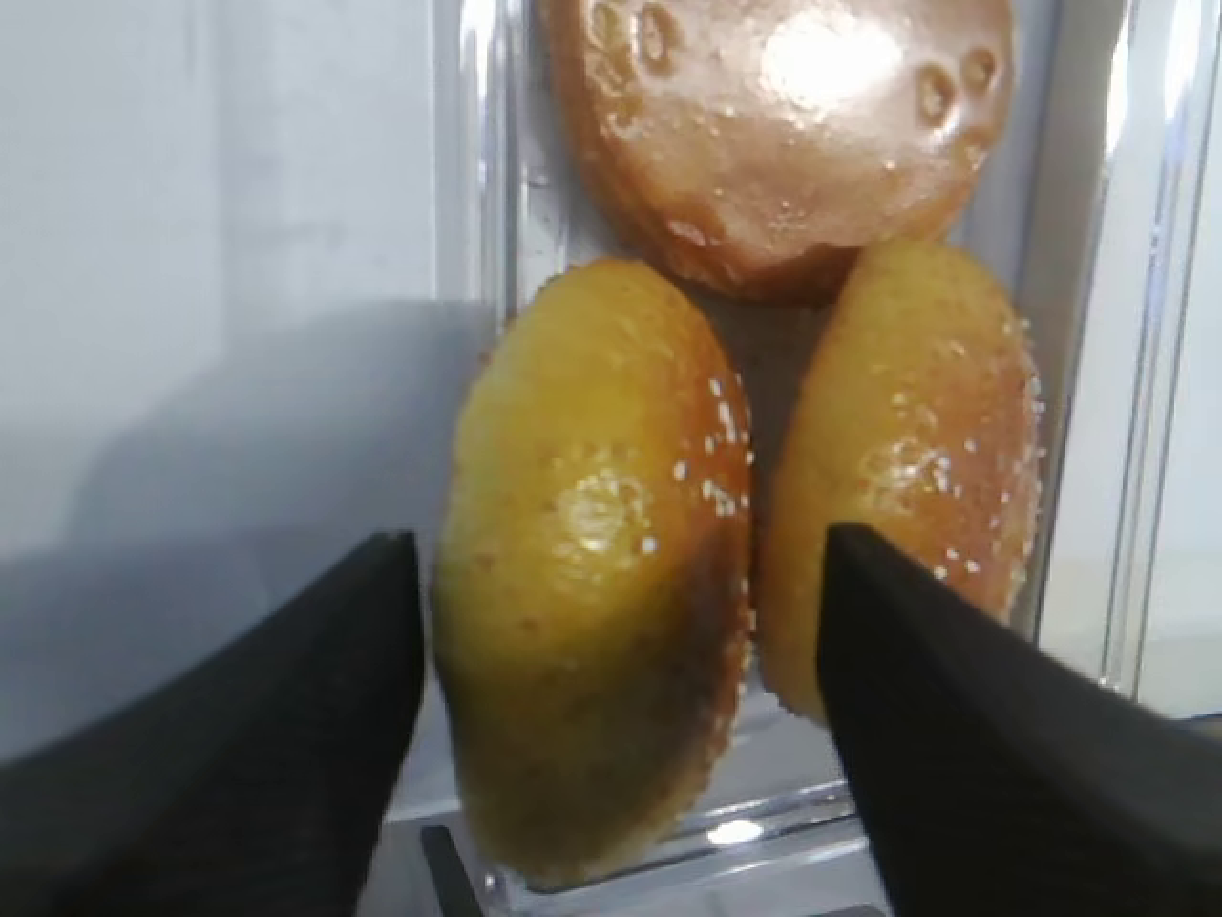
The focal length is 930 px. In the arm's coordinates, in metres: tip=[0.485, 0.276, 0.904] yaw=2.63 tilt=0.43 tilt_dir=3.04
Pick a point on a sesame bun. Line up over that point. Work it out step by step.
Sesame bun: at (590, 572)
Going straight down, the gripper lands at: (622, 631)
Gap right in the image ≈ -0.008 m
Gap up in the image ≈ 0.013 m
Image right, in the arm's axes = (cos(yaw), sin(yaw)) = (cos(2.63), sin(2.63)) = (-0.872, 0.490)
Image up, in the arm's axes = (-sin(yaw), cos(yaw)) = (-0.490, -0.872)
Move = gap right * image right + gap up * image up = -0.008 * (-0.872, 0.490) + 0.013 * (-0.490, -0.872) = (0.001, -0.015) m
Target = tip + move = (0.485, 0.276) + (0.001, -0.015) = (0.486, 0.261) m
Distance to move = sqrt(0.001^2 + (-0.015)^2) = 0.015 m
Lined up before the move (within 0.02 m)? 0.015 < 0.02, so yes
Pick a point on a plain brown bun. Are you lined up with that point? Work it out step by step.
Plain brown bun: at (783, 113)
Going straight down, the gripper lands at: (622, 631)
Gap right in the image ≈ 0.054 m
Gap up in the image ≈ 0.071 m
Image right, in the arm's axes = (cos(yaw), sin(yaw)) = (cos(2.63), sin(2.63)) = (-0.872, 0.490)
Image up, in the arm's axes = (-sin(yaw), cos(yaw)) = (-0.490, -0.872)
Move = gap right * image right + gap up * image up = 0.054 * (-0.872, 0.490) + 0.071 * (-0.490, -0.872) = (-0.082, -0.035) m
Target = tip + move = (0.485, 0.276) + (-0.082, -0.035) = (0.403, 0.241) m
Distance to move = sqrt((-0.082)^2 + (-0.035)^2) = 0.089 m
Lined up (within 0.02 m)? 0.089 >= 0.02, so no
